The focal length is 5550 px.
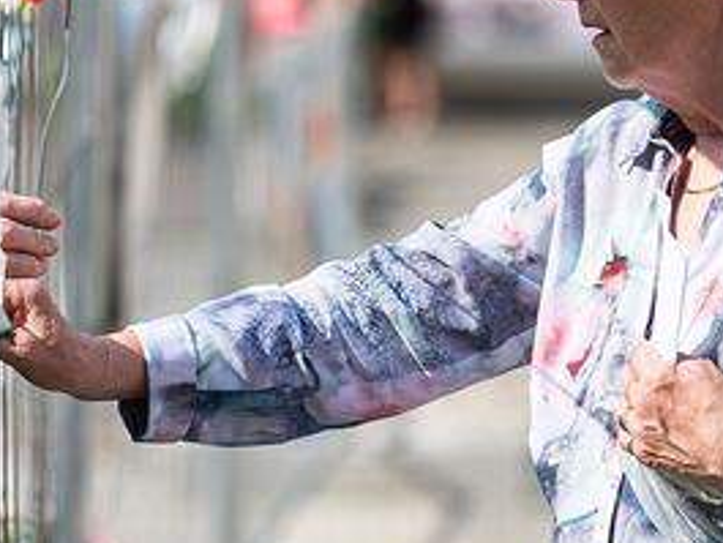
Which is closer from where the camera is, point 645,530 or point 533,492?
point 645,530

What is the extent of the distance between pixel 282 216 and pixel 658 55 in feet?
34.8

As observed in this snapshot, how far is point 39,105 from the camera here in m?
5.47

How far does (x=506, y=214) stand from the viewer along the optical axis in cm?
523

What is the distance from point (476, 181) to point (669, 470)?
86.6 ft

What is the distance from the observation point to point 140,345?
200 inches

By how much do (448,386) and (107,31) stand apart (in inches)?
110

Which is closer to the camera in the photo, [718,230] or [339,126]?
[718,230]

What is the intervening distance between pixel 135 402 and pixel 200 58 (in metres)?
6.38

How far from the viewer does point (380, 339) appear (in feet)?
17.1

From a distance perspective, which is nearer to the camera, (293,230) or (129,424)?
(129,424)

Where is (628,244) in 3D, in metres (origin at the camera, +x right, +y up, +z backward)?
(0.24, 0.02, -4.93)

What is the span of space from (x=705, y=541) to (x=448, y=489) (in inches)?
430

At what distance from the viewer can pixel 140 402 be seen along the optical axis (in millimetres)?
5112

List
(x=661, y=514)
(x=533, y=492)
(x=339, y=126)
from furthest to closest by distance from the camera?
(x=339, y=126) > (x=533, y=492) > (x=661, y=514)

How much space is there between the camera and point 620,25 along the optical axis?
194 inches

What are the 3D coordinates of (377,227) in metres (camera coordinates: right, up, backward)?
(0.08, 0.20, -25.94)

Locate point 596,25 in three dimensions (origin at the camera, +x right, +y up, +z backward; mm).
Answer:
(210, 220, -4988)

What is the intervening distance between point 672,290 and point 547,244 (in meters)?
0.40

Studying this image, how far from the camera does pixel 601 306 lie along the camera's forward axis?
4.92 m

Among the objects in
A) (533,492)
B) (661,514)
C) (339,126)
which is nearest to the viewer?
(661,514)

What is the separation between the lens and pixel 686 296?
4771 mm

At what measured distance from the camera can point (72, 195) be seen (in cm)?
694
